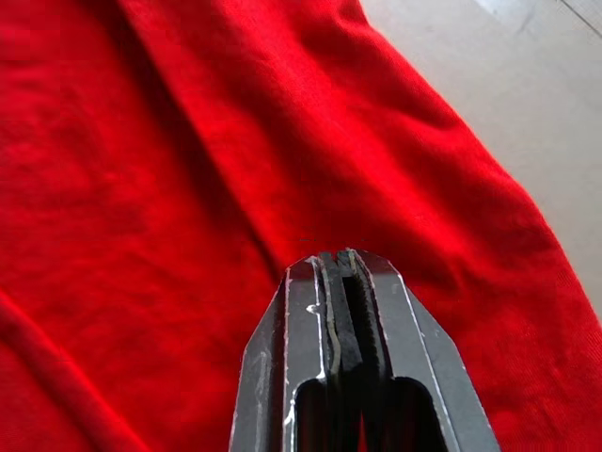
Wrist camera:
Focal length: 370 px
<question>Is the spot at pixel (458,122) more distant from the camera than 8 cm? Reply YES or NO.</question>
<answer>YES</answer>
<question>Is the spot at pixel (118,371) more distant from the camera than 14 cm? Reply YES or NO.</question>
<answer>NO</answer>
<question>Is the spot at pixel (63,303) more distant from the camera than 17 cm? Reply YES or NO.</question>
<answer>NO</answer>
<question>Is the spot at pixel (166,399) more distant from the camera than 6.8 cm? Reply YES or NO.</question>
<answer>YES</answer>
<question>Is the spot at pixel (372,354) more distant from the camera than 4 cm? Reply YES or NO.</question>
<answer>YES</answer>
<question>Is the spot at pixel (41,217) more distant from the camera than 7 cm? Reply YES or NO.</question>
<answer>YES</answer>
